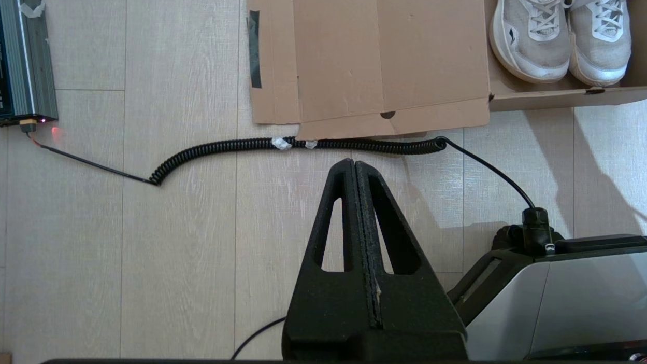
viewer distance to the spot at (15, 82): 54.9 centimeters
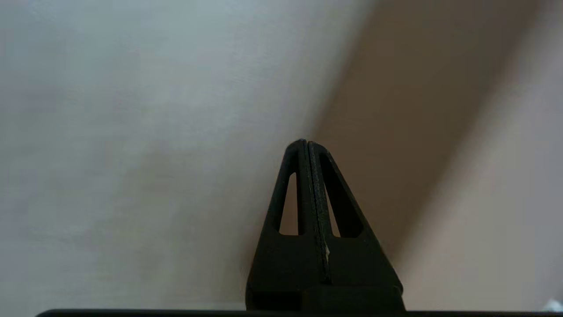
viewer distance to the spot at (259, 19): 20.1 centimeters
